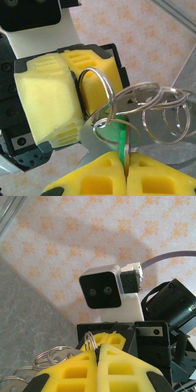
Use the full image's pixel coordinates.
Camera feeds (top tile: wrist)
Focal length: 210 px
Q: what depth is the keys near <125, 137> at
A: roughly 9.2 centimeters
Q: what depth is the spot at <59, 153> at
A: roughly 81.3 centimeters
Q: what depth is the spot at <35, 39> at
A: roughly 15.8 centimeters
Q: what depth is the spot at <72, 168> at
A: roughly 82.7 centimeters
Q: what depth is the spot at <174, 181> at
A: roughly 6.8 centimeters
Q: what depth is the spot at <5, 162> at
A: roughly 29.3 centimeters
